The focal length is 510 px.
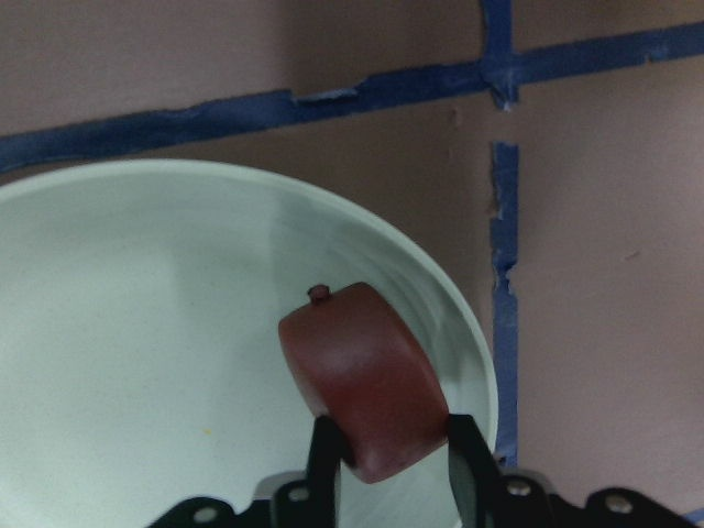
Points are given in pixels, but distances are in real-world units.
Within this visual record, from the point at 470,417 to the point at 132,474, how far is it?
119 mm

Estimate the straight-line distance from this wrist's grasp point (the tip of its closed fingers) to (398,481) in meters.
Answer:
0.046

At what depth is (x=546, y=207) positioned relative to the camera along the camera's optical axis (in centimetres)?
17.4

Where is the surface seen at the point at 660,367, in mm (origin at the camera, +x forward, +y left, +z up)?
(217, -130, -43)

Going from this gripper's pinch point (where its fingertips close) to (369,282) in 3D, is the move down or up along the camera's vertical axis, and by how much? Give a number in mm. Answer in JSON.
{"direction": "up", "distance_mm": 52}

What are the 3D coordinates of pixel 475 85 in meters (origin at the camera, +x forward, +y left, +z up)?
(0.153, -0.036, 0.054)

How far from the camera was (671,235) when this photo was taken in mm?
190

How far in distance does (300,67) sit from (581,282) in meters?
0.126

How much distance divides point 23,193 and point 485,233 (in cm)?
13.3

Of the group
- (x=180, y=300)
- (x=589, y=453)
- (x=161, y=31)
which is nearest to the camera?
(x=161, y=31)

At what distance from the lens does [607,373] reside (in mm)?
212

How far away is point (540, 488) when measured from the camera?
11.2 centimetres

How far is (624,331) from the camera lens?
20.4cm

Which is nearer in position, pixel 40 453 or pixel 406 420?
pixel 406 420

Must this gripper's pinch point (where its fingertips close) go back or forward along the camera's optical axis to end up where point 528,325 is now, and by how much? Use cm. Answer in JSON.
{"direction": "forward", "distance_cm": 3.3}

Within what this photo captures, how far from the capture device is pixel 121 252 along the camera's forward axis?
14.7 centimetres

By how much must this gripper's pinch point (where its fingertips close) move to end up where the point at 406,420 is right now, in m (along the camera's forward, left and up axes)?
(-0.020, -0.002, 0.015)

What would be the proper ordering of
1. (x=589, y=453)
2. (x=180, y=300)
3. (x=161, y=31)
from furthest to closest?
(x=589, y=453) → (x=180, y=300) → (x=161, y=31)

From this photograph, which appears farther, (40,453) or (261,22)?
(40,453)

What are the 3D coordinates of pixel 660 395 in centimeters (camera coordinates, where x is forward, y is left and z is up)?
(22.4, -13.4, -5.7)

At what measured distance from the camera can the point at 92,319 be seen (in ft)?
0.506

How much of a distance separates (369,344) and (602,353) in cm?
11.8

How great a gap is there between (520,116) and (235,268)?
101mm

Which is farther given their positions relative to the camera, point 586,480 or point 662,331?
point 586,480

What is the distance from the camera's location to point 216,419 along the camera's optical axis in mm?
177

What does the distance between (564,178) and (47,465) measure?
19.9 centimetres

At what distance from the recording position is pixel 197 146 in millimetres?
144
